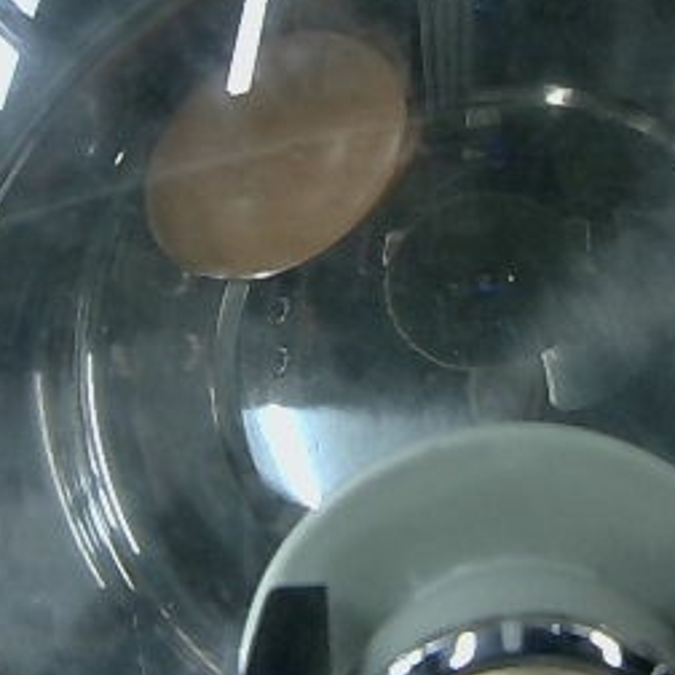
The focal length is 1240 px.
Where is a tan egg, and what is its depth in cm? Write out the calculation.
Pixel: (263, 175)
Edge pixels: (156, 239), (400, 73)
Size in the image = √((400 − 156)² + (239 − 73)²) = 295 px
True size ≈ 5.8 cm
Depth = focal length × true size / size in the image = 1240 × 5.8 / 295 = 24.4 cm
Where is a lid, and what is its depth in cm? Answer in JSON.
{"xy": [346, 220], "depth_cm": 24.7}
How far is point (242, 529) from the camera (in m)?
0.277
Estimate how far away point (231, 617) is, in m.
0.272
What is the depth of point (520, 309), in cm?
28.0
